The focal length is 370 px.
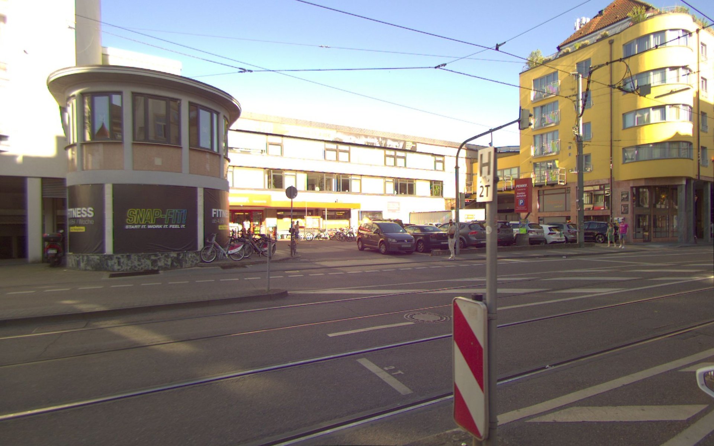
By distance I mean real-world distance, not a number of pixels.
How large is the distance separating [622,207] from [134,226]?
34521 millimetres

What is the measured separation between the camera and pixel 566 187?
34554mm

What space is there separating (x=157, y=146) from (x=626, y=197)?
3377cm

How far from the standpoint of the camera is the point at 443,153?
144 ft

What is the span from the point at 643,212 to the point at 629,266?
26018 millimetres

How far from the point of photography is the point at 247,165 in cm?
3263

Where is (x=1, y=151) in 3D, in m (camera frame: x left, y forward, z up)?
(14.21, 14.53, 2.82)

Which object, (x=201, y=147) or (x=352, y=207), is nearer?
(x=201, y=147)

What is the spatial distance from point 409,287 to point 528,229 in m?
17.4

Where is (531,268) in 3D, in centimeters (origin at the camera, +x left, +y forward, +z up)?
(-567, 1208, -136)

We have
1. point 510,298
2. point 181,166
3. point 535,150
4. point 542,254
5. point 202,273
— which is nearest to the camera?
point 510,298

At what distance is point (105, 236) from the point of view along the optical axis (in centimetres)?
1259

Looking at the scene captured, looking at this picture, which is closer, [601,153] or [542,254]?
[542,254]

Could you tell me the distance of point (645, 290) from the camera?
7.82 m

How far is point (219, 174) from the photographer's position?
50.0 feet

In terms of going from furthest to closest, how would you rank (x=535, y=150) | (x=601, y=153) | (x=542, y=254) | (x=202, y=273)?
(x=535, y=150)
(x=601, y=153)
(x=542, y=254)
(x=202, y=273)

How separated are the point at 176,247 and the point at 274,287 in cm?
729

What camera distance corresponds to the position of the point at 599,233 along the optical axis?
97.2ft

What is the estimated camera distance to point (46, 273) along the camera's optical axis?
37.7ft

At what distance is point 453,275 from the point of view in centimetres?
1059

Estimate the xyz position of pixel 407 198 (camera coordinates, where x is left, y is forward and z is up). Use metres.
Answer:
(-5.38, 41.11, 2.98)

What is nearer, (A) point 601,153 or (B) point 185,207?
(B) point 185,207

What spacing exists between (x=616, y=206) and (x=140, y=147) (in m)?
34.3
